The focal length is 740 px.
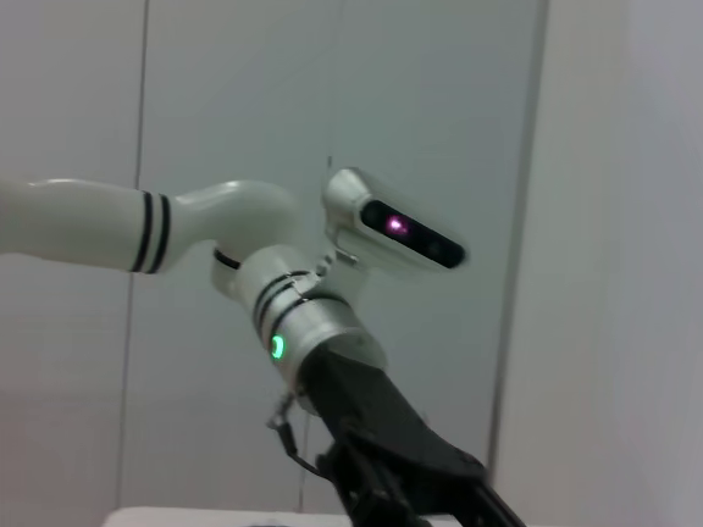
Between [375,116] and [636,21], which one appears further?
[375,116]

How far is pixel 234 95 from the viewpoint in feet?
4.077

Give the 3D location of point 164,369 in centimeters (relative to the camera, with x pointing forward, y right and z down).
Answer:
(139.6, -35.1, 19.8)

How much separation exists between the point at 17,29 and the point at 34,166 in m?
0.223

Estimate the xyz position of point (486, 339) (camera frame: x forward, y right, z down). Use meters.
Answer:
(1.296, 0.237, 0.134)

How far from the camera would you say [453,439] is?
132.1cm

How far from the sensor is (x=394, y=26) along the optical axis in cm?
122.4

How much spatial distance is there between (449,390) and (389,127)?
0.473m

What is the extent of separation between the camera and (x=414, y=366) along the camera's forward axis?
130.4 cm

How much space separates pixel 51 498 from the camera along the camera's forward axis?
1426 mm

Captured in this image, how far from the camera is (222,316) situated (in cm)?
137.4

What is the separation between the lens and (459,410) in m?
1.313

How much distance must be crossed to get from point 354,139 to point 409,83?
0.131 m

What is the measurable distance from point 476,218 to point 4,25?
847 mm

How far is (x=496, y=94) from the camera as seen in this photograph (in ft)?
4.055

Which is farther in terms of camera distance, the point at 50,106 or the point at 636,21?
the point at 50,106

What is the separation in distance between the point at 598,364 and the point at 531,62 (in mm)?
541

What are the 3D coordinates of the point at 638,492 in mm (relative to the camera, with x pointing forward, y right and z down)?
(828, 320, 255)

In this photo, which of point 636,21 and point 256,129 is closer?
point 636,21

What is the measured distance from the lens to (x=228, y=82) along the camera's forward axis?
48.81 inches

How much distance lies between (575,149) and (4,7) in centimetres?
94.0
